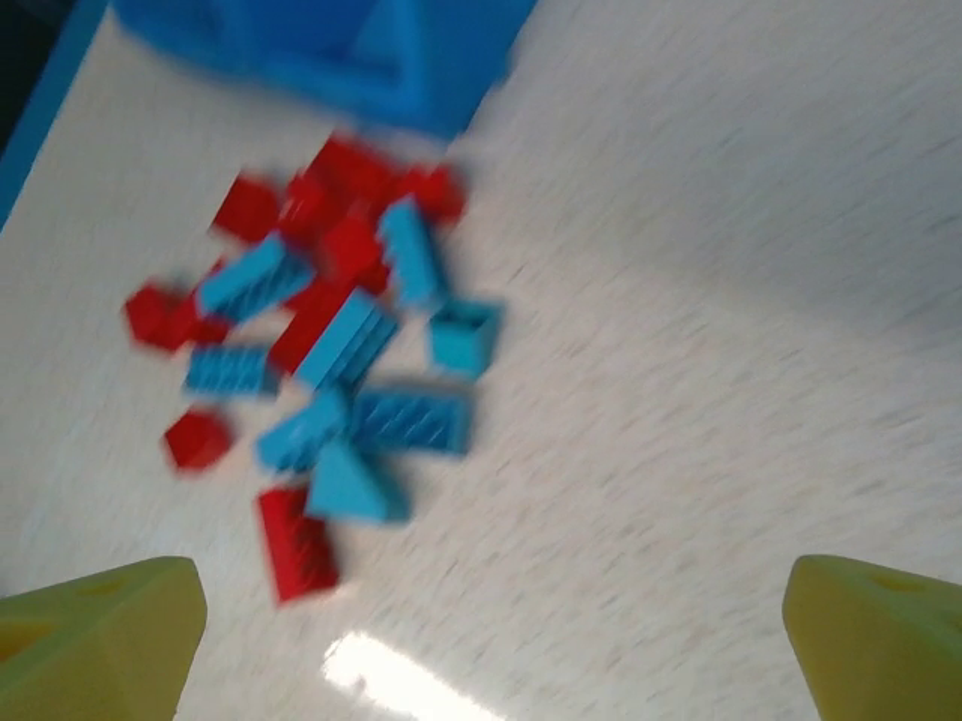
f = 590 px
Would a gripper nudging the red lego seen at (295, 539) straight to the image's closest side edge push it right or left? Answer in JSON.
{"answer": "left"}
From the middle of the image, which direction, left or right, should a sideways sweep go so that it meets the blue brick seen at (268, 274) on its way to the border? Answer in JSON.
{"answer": "left"}
